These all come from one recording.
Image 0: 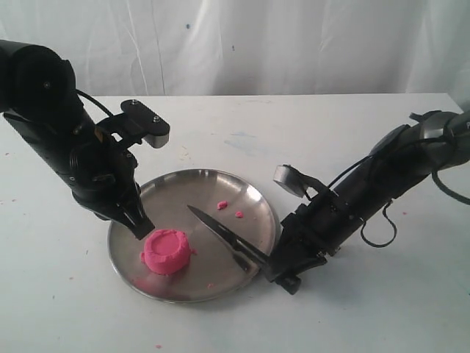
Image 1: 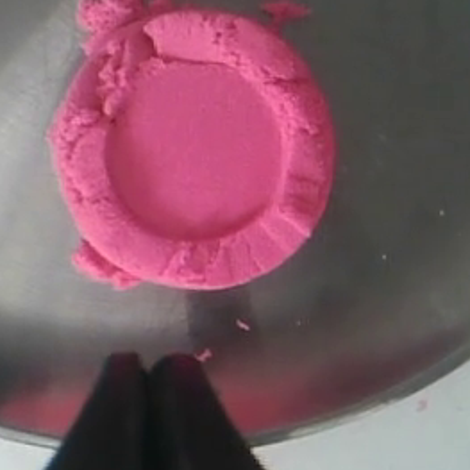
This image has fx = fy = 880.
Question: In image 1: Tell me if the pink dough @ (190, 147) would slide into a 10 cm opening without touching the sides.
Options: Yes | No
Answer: Yes

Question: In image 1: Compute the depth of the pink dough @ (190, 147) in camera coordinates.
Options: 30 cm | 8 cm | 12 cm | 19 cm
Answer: 19 cm

